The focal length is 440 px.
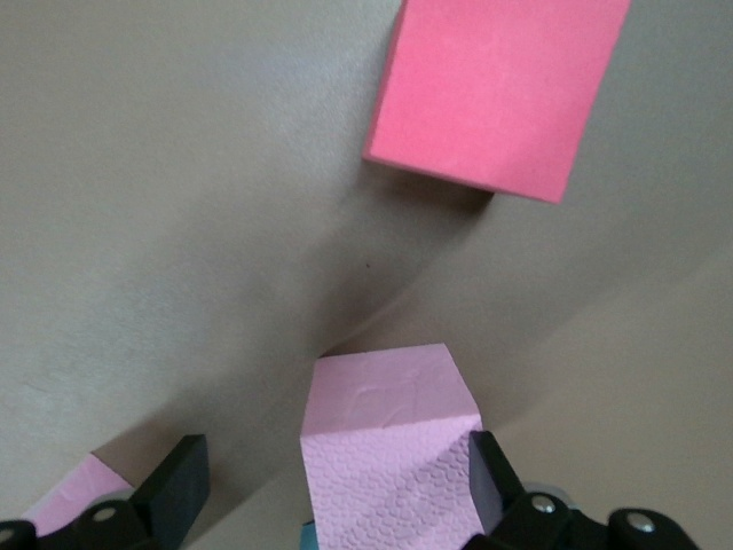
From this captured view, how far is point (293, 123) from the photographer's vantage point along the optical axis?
179 millimetres

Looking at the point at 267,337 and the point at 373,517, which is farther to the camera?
the point at 267,337

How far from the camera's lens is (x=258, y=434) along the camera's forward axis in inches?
8.31

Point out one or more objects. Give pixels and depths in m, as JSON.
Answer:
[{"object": "red block", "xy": [498, 97], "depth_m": 0.125}, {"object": "brown table", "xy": [172, 229], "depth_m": 0.187}, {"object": "pink block", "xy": [389, 441], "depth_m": 0.145}]

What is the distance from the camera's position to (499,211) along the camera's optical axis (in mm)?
191

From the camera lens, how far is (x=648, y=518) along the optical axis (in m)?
0.095

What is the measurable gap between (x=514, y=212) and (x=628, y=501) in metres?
0.165

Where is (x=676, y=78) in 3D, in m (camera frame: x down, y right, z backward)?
(-0.082, 0.126, -0.180)

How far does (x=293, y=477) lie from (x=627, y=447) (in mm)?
167

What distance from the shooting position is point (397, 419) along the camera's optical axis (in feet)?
0.487

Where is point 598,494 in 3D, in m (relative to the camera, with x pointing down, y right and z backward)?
(0.112, 0.118, -0.226)

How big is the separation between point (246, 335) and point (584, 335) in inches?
6.12

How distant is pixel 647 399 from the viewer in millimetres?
214

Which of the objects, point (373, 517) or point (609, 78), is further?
point (609, 78)

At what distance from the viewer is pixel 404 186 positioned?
0.187 meters

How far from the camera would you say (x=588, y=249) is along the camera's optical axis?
19.6cm

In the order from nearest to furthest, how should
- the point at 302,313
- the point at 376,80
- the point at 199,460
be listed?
the point at 199,460
the point at 376,80
the point at 302,313

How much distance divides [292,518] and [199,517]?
0.046m
